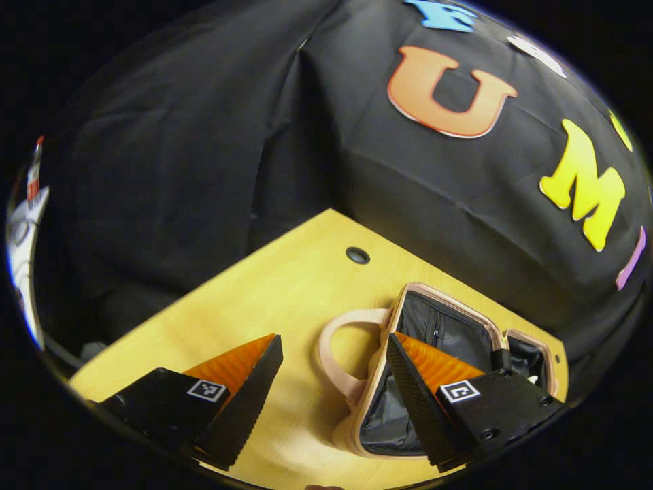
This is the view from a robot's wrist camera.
<question>How much larger is the depth of the table seen at (260, 292) than that of the spot at (223, 315)?
A. 4.7 cm
B. 2.6 cm</question>
<answer>A</answer>
<question>Which is at less depth: the spot at (289, 361) or the spot at (321, 324)?
A. the spot at (289, 361)
B. the spot at (321, 324)</question>
<answer>A</answer>
<question>Quick check: how far is the table seen at (260, 292) from the spot at (223, 315)?
A. 8.5 cm
B. 6.0 cm</question>
<answer>B</answer>
<question>For this image, is the camera closer to the spot at (188, 315) or not, when compared with the spot at (464, 232)?
A. Yes
B. No</question>
<answer>A</answer>
